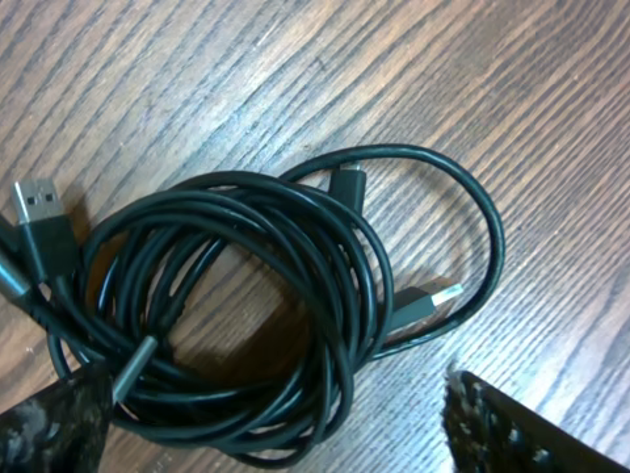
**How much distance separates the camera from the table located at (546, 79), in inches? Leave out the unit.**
6.4

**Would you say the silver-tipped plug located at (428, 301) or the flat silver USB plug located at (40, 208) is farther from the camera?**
silver-tipped plug

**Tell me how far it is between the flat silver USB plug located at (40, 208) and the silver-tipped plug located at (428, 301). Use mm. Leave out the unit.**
131

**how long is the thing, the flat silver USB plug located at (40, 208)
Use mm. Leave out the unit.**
32

